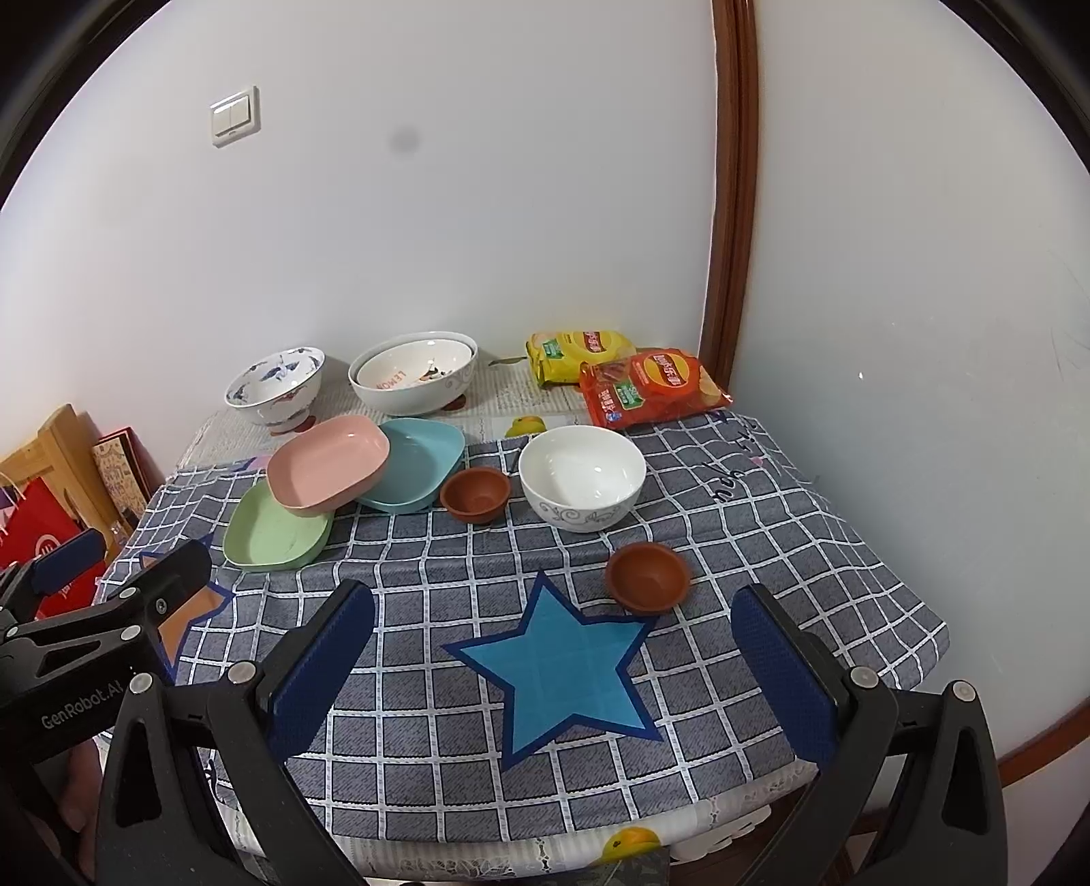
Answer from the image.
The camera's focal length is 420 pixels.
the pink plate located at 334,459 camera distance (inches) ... 17.7
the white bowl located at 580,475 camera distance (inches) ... 17.5
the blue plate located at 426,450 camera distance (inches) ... 19.8
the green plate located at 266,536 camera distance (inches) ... 15.6
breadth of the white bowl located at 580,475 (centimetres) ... 12.0
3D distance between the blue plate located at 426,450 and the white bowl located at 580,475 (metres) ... 0.198
